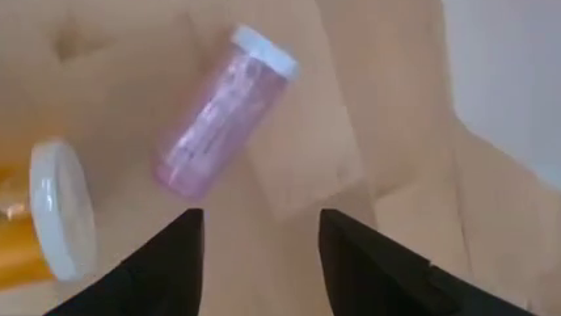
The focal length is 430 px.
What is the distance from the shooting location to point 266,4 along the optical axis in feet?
0.51

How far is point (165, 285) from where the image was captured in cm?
6.5

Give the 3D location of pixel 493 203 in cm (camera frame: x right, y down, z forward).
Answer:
(11.0, 2.4, 23.4)

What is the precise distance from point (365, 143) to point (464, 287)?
0.406 ft

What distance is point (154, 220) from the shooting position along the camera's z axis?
169 mm

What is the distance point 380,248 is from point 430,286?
1.5 centimetres

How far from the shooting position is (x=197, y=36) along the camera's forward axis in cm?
14.9

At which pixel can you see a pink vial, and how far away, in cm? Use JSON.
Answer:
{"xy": [220, 114], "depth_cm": 14.6}

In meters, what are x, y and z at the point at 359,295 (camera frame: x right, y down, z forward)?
(0.015, 0.027, 0.085)

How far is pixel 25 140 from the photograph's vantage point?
0.14 meters

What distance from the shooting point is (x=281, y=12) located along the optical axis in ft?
0.52

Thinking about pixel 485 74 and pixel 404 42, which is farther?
pixel 485 74

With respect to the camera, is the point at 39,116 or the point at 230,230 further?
the point at 230,230

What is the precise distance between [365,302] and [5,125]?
128mm

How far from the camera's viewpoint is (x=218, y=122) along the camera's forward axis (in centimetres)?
14.7

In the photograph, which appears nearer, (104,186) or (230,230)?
(104,186)

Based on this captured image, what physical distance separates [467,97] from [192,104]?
126 mm

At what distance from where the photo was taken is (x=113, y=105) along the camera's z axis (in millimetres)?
147
